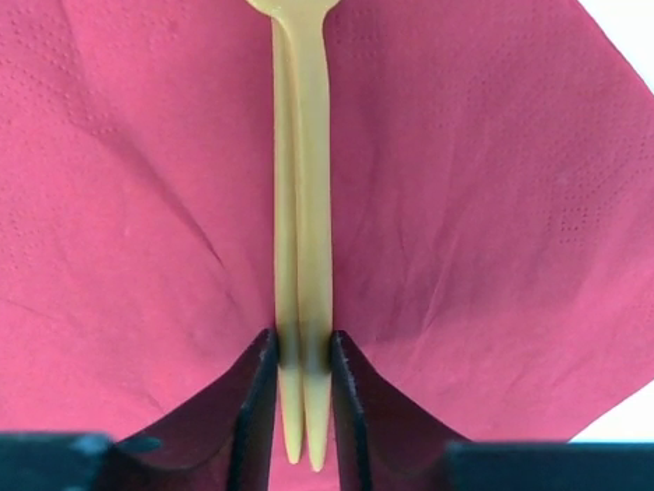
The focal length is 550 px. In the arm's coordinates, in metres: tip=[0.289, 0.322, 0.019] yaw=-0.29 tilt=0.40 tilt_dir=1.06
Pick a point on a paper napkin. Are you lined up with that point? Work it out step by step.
Paper napkin: at (71, 218)
Spot straight below the gripper: (300, 339)
Offset right in the picture ≈ -0.054 m
Offset up in the picture ≈ 0.037 m
Picture right, in the arm's axes = (cos(yaw), sin(yaw)) = (cos(-0.29), sin(-0.29)) = (0.958, -0.286)
Picture up, in the arm's axes = (-sin(yaw), cos(yaw)) = (0.286, 0.958)
Move = offset right * picture right + offset up * picture up = -0.054 * (0.958, -0.286) + 0.037 * (0.286, 0.958) = (-0.041, 0.051) m
Target = tip + move = (0.289, 0.322) + (-0.041, 0.051) = (0.248, 0.373) m
Distance to move = sqrt((-0.041)^2 + 0.051^2) = 0.065 m
Lined up (within 0.02 m)? 0.065 >= 0.02, so no
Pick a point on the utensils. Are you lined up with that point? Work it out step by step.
Utensils: at (302, 150)
Spot straight below the gripper: (300, 339)
Offset right in the picture ≈ 0.000 m
Offset up in the picture ≈ 0.054 m
Picture right, in the arm's axes = (cos(yaw), sin(yaw)) = (cos(-0.29), sin(-0.29)) = (0.958, -0.286)
Picture up, in the arm's axes = (-sin(yaw), cos(yaw)) = (0.286, 0.958)
Move = offset right * picture right + offset up * picture up = 0.000 * (0.958, -0.286) + 0.054 * (0.286, 0.958) = (0.015, 0.052) m
Target = tip + move = (0.289, 0.322) + (0.015, 0.052) = (0.304, 0.374) m
Distance to move = sqrt(0.015^2 + 0.052^2) = 0.054 m
Lined up (within 0.02 m)? 0.054 >= 0.02, so no
